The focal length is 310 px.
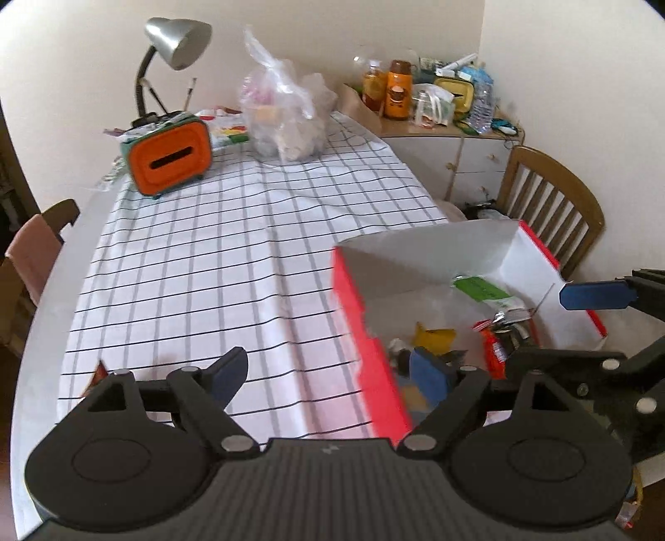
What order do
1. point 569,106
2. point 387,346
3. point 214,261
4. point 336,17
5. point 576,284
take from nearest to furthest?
point 576,284, point 387,346, point 214,261, point 569,106, point 336,17

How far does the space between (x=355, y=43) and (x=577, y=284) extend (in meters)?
1.046

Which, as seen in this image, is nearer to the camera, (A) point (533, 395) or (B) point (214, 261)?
(A) point (533, 395)

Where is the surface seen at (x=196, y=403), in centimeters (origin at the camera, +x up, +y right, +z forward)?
(-3.4, -3.5, 7.3)

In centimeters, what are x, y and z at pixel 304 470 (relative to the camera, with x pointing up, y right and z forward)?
(-3.7, -0.5, 5.2)

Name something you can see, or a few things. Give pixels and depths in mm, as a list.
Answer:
- box (366, 329): 272 mm
- desk (216, 266): 459 mm
- crumpled yellow wrapper (432, 339): 349 mm
- flat green packet (482, 289): 387 mm
- red wrapper (493, 348): 335 mm

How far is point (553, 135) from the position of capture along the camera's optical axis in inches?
29.74

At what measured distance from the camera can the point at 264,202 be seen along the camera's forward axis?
0.576 metres

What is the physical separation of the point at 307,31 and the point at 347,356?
0.980m

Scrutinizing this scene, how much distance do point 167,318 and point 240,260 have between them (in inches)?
5.69

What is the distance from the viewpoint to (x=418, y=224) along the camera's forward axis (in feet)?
1.769

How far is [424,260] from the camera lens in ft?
1.287

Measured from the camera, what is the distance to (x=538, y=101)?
763 mm

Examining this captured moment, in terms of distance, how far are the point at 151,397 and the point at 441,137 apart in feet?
3.159

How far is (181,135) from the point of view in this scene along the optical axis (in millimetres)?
544

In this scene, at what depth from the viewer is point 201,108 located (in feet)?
2.830

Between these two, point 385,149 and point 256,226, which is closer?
point 256,226

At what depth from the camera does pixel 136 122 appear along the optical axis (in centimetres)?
53.5
